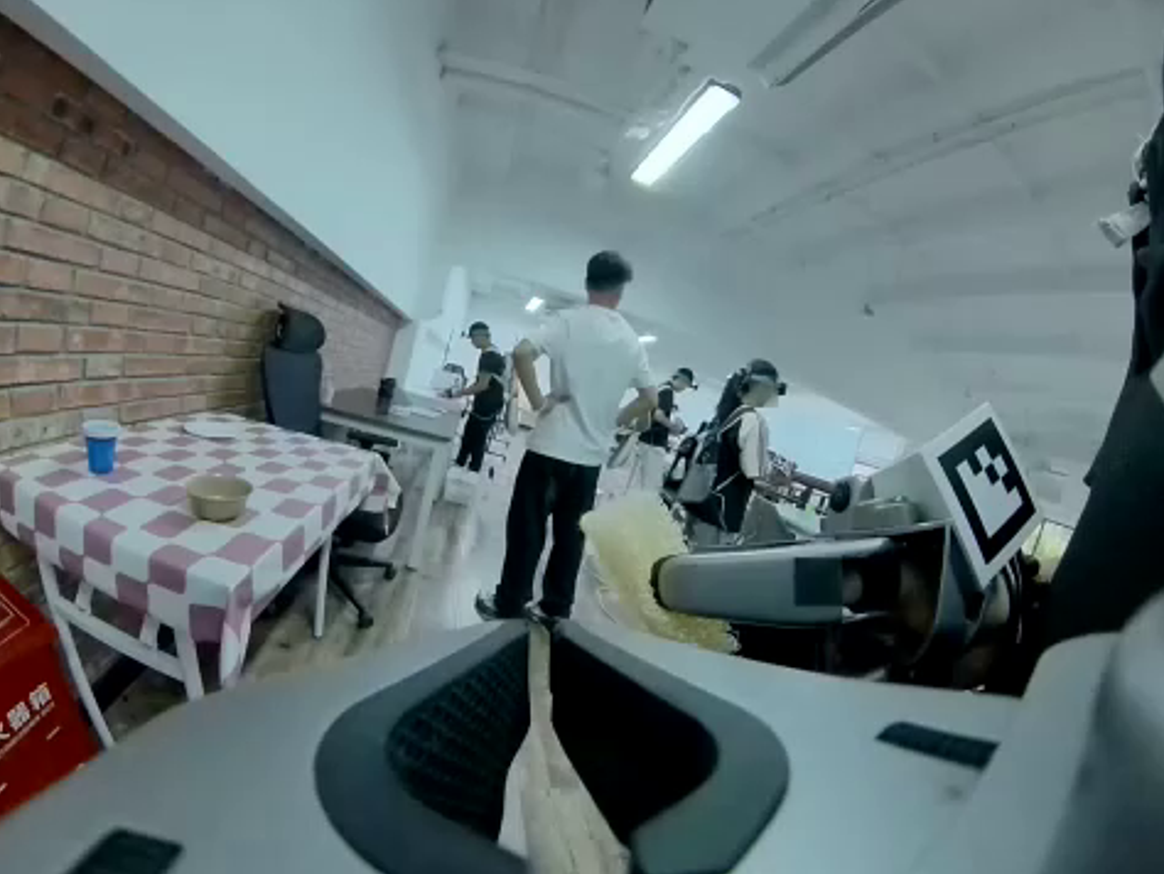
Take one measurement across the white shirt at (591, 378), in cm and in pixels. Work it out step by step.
Real size ≈ 71.4 cm
Edge pixels: (591, 305), (591, 465)
Size in pixels = 465 − 305 = 160 px
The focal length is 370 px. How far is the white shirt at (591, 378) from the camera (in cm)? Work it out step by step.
Depth = focal length × real size ÷ size in pixels = 370 × 71.4 ÷ 160 = 165.1 cm
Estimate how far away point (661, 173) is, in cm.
236.6
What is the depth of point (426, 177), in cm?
227.8
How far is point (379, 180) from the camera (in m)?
1.564
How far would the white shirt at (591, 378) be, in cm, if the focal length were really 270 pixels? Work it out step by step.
Depth = focal length × real size ÷ size in pixels = 270 × 71.4 ÷ 160 = 120.5 cm
